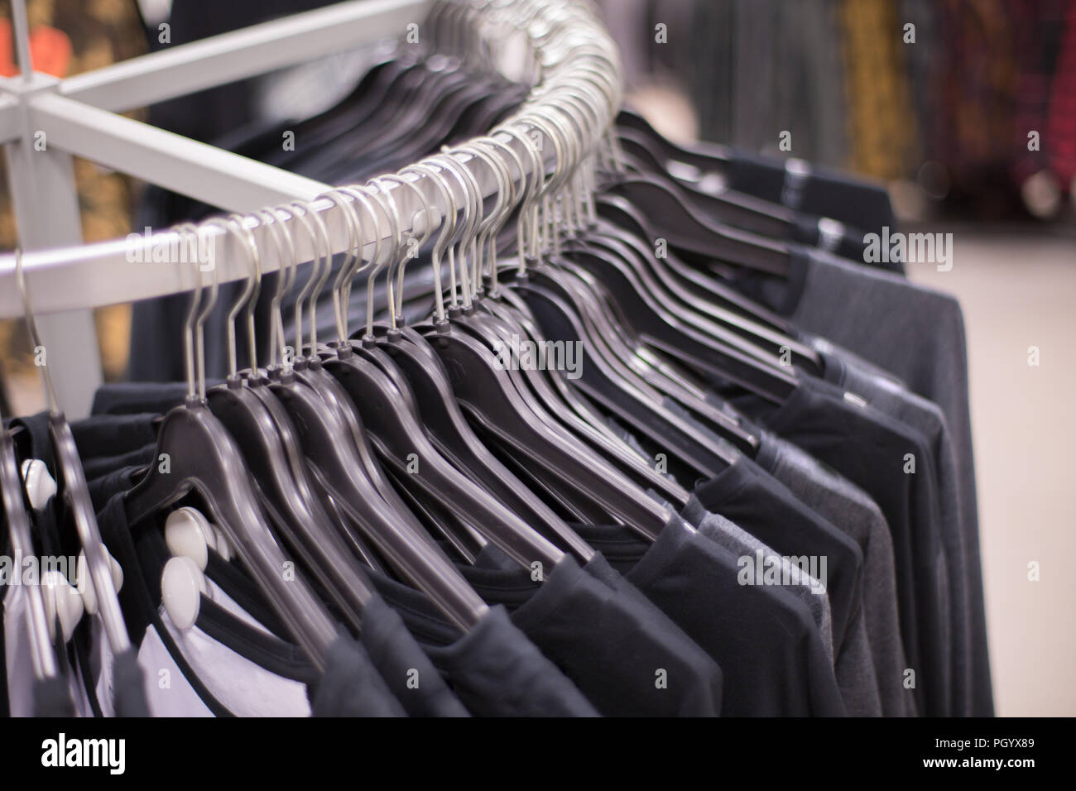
(1) The metal support bar @ column 165, row 156 to the plastic hanger @ column 223, row 496, how far? Use millimeters. Roughly is fine. Reply in plain English.
Solution: Approximately 290 millimeters.
(2) distance camera the metal support bar @ column 165, row 156
Use millimeters. Roughly is fine. Reply in plain English.
Solution: I'd say 1047 millimeters.
(3) Which of these two is further from the camera: the plastic hanger @ column 223, row 496, the black garment @ column 900, row 505? Reply in plain English.
Solution: It's the black garment.
(4) is the gray shirt @ column 874, row 558 nearer to camera compared to the spot at column 497, row 11
Solution: Yes
(5) How far back from the lens is the spot at column 892, row 480? Use millimeters. Roughly is fine. Reply in plain English.
Solution: 1108 millimeters from the camera.
(6) Along the viewing direction, how far away is the spot at column 228, row 493? Use millimeters. Roughly is fine. Reply in plain English.
Solution: About 892 millimeters from the camera.
